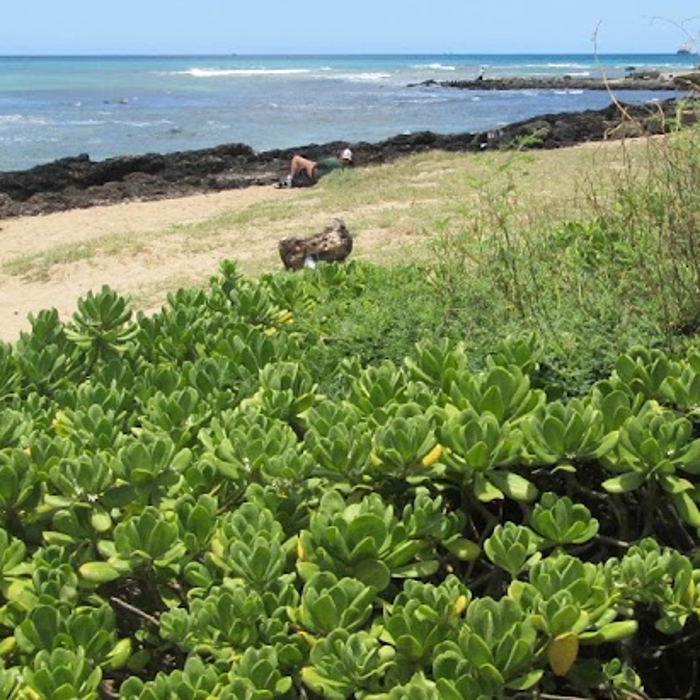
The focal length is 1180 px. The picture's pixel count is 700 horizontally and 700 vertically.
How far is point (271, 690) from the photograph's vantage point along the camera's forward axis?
1.94m

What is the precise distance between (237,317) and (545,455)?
1.92 m

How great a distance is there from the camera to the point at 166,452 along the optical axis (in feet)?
8.02

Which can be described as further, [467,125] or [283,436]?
[467,125]

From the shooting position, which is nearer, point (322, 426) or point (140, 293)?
point (322, 426)

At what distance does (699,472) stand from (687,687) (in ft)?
1.59

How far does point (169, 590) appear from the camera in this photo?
7.92 ft

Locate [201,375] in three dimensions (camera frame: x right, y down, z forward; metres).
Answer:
(-0.40, 0.07, 3.20)

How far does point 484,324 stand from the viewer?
3.69m

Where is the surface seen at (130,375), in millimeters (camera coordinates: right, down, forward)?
(-642, 74, 3477)

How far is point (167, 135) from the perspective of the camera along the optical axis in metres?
38.5

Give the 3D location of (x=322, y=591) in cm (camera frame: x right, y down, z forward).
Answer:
(-5, 41, 199)

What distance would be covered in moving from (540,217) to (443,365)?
2690 mm

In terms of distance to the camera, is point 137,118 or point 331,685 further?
point 137,118

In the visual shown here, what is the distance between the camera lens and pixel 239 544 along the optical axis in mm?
2158

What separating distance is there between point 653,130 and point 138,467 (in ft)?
16.3

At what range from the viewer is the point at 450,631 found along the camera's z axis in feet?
6.40

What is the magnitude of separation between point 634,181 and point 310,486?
283 cm

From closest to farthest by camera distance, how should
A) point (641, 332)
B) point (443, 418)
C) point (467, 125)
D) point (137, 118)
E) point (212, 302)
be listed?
point (443, 418), point (641, 332), point (212, 302), point (467, 125), point (137, 118)

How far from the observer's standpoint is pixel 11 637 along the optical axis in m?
2.19

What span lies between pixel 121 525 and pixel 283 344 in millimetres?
1349

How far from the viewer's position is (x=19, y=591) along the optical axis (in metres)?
2.25

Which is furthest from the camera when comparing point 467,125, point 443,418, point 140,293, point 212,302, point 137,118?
point 137,118
